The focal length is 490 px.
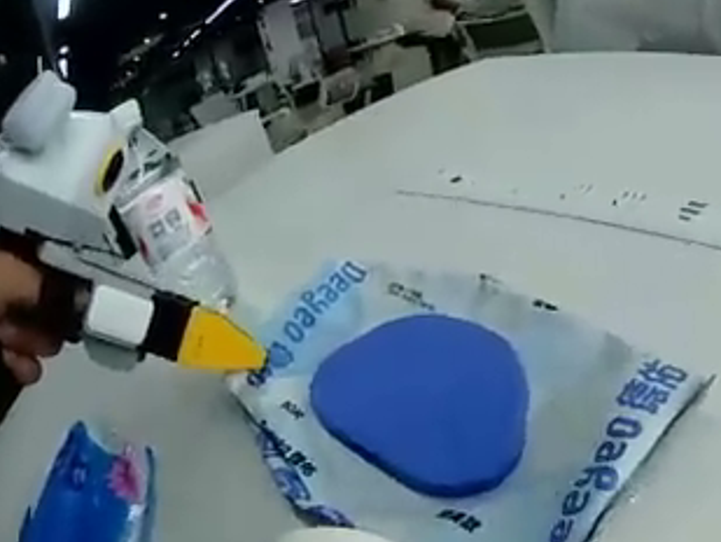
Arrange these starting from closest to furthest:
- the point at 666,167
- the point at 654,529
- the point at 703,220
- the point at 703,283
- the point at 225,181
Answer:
the point at 654,529, the point at 703,283, the point at 703,220, the point at 666,167, the point at 225,181

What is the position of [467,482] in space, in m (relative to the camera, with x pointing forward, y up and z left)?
(0.161, -0.074, -0.036)

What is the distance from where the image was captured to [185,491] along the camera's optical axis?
0.784 ft

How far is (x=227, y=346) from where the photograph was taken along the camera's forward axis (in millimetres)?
240

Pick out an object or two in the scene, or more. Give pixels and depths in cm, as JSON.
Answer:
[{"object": "power strip", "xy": [589, 204], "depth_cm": 30.9}, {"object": "bottle", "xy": [180, 225], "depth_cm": 34.2}]

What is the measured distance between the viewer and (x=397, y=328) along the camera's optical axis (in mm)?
246

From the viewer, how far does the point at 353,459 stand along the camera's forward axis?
201 mm

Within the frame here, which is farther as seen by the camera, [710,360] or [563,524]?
[710,360]

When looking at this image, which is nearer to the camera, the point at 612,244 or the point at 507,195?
the point at 612,244

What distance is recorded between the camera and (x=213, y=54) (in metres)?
5.11

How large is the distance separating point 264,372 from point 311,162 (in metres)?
0.49

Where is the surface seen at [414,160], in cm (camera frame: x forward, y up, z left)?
(52.6, 11.9, -5.2)

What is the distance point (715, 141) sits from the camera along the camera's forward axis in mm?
337

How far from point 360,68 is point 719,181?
16.055 feet

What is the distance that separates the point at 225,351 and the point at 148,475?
0.09 metres

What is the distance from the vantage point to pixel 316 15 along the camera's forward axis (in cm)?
520.7

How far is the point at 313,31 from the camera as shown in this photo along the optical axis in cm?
522.5

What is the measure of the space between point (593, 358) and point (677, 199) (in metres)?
0.17
